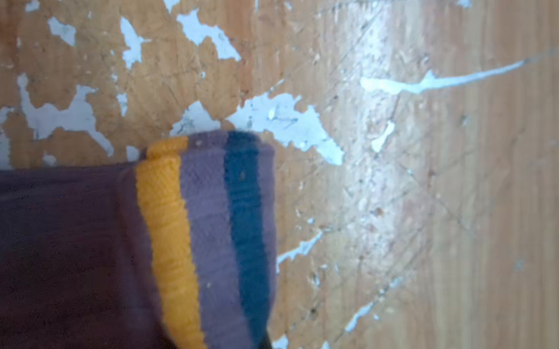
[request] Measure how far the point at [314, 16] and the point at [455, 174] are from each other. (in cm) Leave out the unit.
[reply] 6.7
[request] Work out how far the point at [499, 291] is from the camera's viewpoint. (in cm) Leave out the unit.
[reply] 12.8
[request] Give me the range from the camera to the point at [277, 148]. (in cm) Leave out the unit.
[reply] 10.8
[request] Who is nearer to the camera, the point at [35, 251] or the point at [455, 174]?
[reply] point at [35, 251]
